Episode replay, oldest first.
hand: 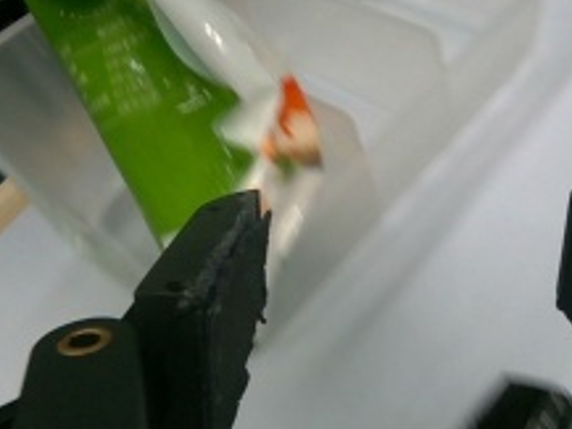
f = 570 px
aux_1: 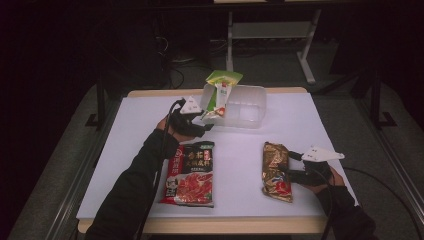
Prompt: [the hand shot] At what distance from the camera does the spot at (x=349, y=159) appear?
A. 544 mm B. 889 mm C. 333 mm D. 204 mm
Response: D. 204 mm

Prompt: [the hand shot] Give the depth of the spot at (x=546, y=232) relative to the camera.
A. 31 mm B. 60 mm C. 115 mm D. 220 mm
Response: D. 220 mm

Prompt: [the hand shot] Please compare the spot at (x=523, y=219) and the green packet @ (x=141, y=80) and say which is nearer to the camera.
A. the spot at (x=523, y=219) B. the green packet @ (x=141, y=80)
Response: B. the green packet @ (x=141, y=80)

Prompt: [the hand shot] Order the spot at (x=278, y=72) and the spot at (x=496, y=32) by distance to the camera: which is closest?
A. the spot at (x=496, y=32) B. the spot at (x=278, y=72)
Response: B. the spot at (x=278, y=72)

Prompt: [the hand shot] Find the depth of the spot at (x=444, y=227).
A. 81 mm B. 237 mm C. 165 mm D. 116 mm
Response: B. 237 mm

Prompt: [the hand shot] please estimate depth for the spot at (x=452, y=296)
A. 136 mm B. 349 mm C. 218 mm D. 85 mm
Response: C. 218 mm

